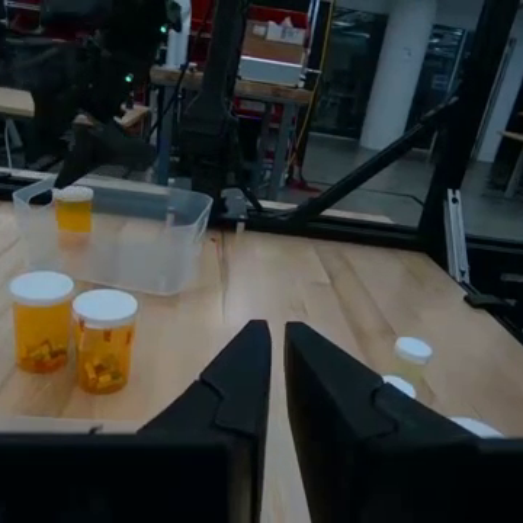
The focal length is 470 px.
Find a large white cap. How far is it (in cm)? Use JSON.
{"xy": [414, 349], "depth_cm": 35.9}
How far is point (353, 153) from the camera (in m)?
4.74
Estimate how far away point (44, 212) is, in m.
0.51
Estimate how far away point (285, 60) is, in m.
2.46
